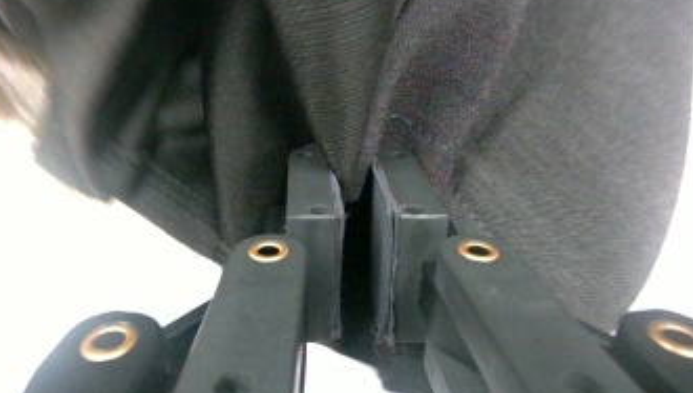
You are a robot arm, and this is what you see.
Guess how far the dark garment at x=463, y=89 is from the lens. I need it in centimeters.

It's roughly 12.4 cm from the lens.

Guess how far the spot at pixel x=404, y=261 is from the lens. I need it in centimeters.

It's roughly 8.6 cm from the lens.

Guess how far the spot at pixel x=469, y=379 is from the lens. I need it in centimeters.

It's roughly 7.7 cm from the lens.

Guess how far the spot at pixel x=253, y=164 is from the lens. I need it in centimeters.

It's roughly 10.7 cm from the lens.

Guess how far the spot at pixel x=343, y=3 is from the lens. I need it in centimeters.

It's roughly 9.0 cm from the lens.

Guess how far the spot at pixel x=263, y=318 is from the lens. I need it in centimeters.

It's roughly 6.1 cm from the lens.

